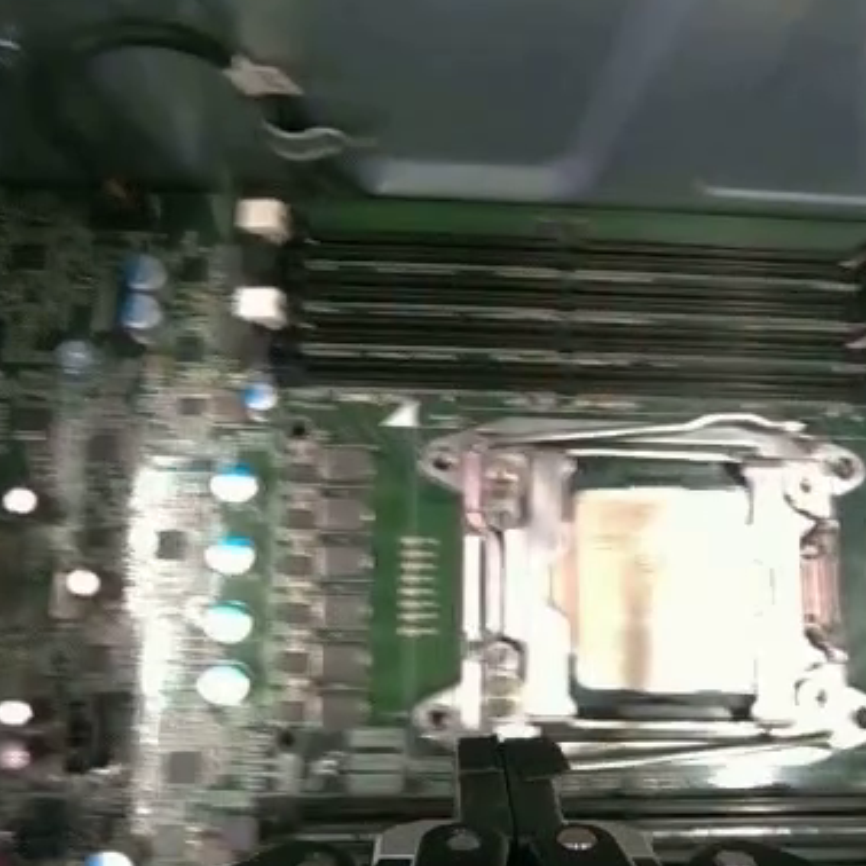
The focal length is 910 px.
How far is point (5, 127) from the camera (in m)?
0.179
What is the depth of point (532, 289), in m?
0.212
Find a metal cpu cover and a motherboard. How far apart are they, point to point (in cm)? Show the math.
Metal cpu cover: at (651, 564), depth ≈ 19.7 cm
Motherboard: at (271, 500), depth ≈ 20.0 cm
Difference in the image plane ≈ 8.4 cm
Depth difference = 20.0 − 19.7 = 0.3 cm
Total distance = √(difference in the image plane² + depth difference²) = √(8.4² + 0.3²) = 8.4 cm
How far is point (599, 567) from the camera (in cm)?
19.6
